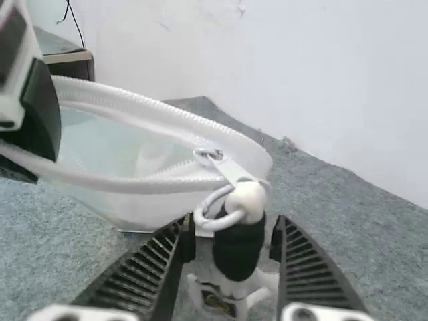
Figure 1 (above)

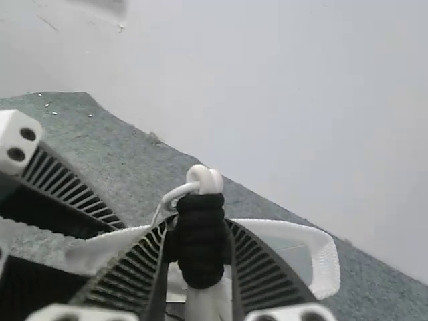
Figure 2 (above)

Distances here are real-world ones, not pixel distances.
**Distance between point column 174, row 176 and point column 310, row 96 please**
around 0.243 metres

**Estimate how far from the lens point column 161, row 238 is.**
around 0.113 metres

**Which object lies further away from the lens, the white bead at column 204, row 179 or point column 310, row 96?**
point column 310, row 96

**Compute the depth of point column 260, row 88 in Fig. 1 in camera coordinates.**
around 0.492 metres

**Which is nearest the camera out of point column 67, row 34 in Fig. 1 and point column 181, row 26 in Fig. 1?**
point column 181, row 26 in Fig. 1

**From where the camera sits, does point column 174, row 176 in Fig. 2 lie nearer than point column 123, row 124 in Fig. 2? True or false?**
true

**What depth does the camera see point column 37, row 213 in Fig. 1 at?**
around 0.312 metres

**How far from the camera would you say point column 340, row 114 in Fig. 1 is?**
around 0.400 metres

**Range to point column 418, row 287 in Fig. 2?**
around 0.396 metres

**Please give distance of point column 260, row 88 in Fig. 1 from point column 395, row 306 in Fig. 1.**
around 0.352 metres

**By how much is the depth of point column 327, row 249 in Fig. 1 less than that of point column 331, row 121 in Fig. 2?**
0.149 metres

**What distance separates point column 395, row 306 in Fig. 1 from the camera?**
around 0.242 metres

